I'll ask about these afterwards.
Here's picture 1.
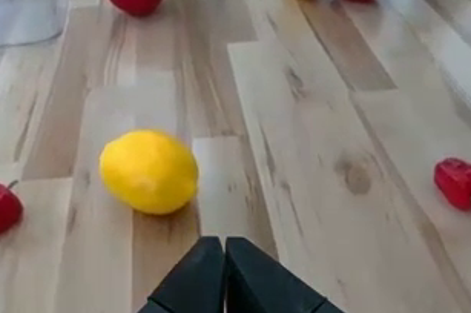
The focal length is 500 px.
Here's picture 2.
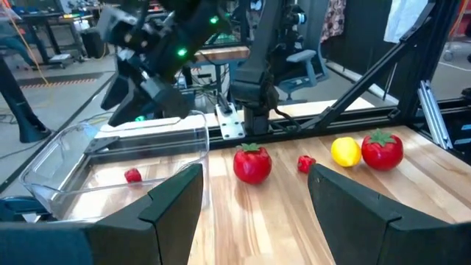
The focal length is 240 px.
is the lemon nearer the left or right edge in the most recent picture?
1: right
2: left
1

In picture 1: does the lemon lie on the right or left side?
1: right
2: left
2

